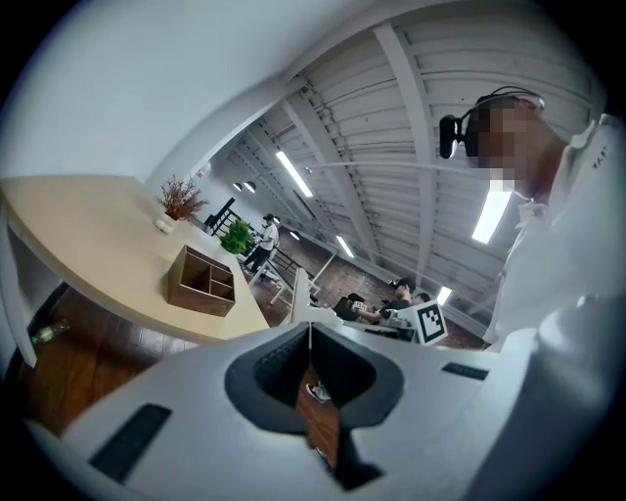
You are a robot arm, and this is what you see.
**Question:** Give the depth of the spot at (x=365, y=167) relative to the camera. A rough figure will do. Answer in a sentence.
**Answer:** Seen from the camera, the spot at (x=365, y=167) lies at a depth of 2.2m.

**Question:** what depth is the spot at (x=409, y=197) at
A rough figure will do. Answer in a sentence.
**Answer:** Judging by eye, the spot at (x=409, y=197) is 2.1m from the camera.

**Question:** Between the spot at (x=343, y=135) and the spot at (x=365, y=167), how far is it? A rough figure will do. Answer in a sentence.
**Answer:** The 3D distance between the spot at (x=365, y=167) and the spot at (x=343, y=135) comes to 0.6m.

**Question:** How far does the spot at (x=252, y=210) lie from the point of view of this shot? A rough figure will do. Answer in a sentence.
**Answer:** The spot at (x=252, y=210) is at a depth of 5.0m.

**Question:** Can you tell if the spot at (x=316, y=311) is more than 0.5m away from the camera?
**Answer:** no

